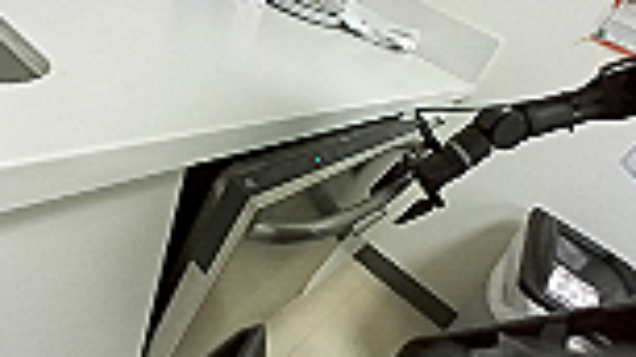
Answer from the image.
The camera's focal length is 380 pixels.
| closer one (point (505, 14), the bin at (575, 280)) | The bin at (575, 280) |
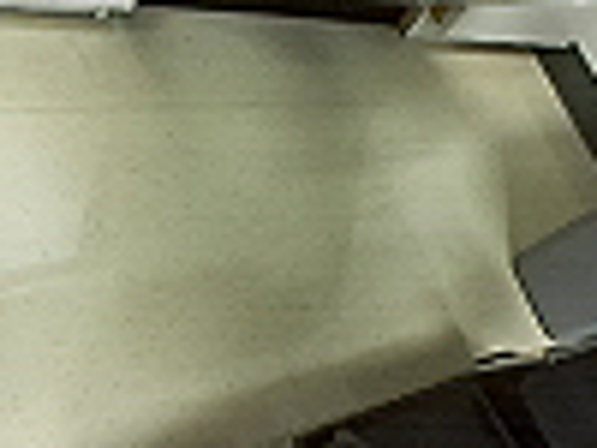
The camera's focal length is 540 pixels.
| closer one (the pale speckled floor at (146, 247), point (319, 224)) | The pale speckled floor at (146, 247) |
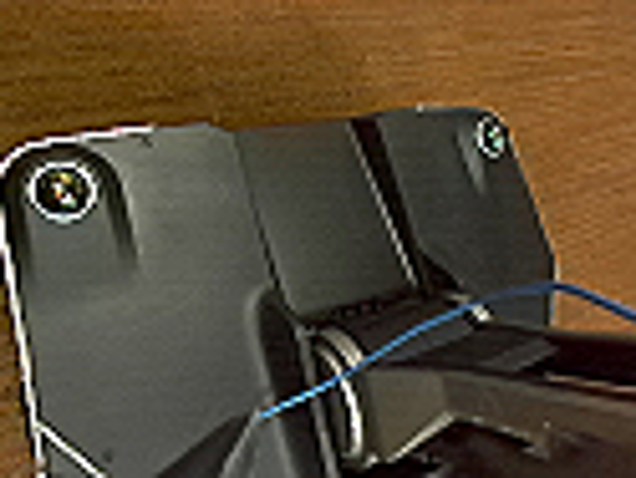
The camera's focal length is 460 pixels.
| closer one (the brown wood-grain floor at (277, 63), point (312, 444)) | Point (312, 444) |
